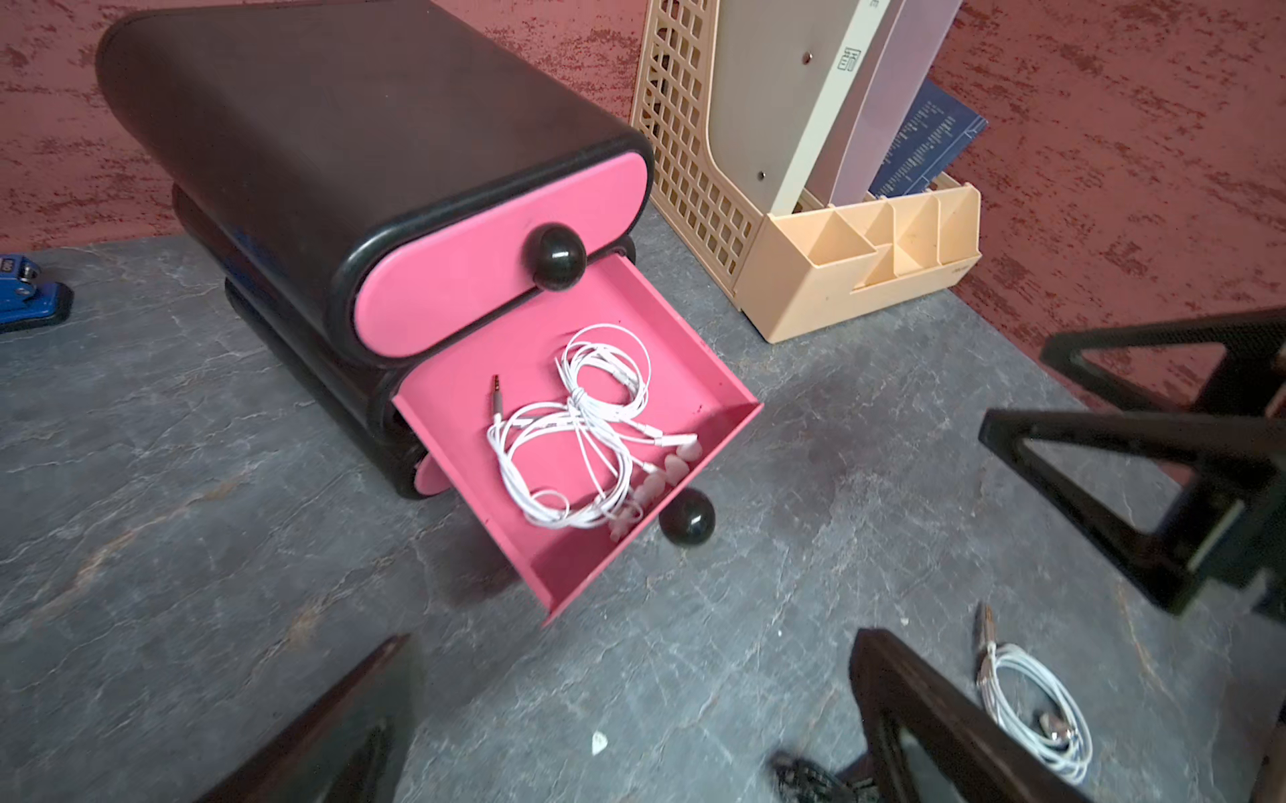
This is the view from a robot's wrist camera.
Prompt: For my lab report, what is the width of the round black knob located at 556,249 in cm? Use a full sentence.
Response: Measured across, the round black knob located at 556,249 comes to 2.8 centimetres.

